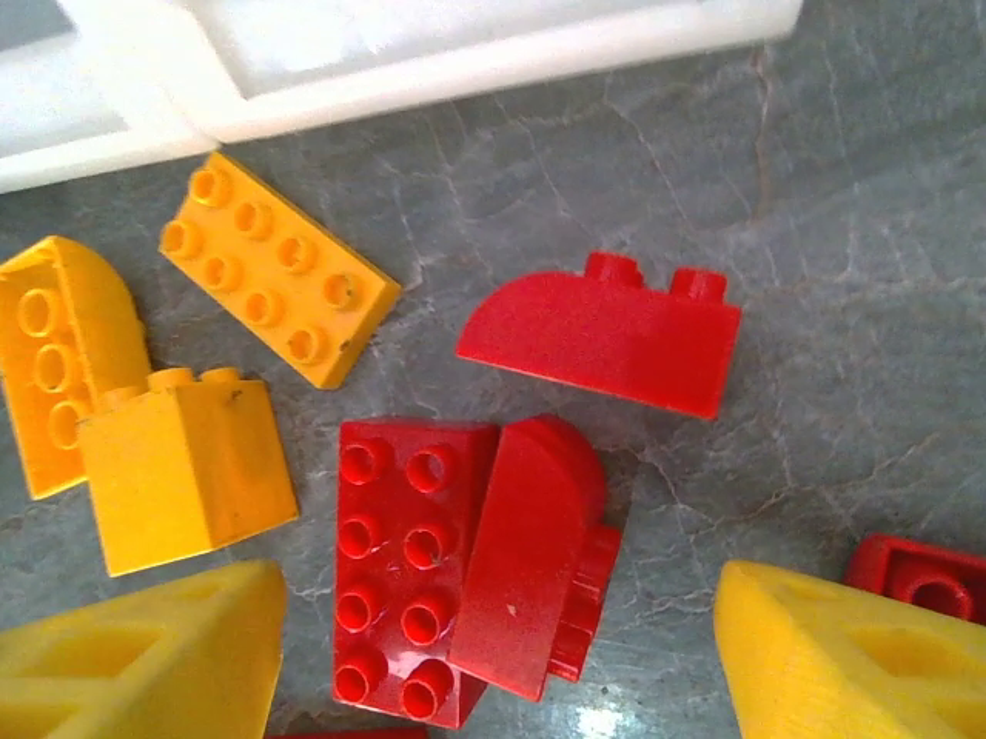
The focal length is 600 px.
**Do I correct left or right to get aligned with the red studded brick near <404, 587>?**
left

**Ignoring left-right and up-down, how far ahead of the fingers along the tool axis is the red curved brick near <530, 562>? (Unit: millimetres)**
13 millimetres

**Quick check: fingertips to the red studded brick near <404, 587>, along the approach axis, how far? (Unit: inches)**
1.0 inches

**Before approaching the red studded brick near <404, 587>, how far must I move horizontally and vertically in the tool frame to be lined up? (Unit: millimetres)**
21 millimetres to the left, then 27 millimetres down

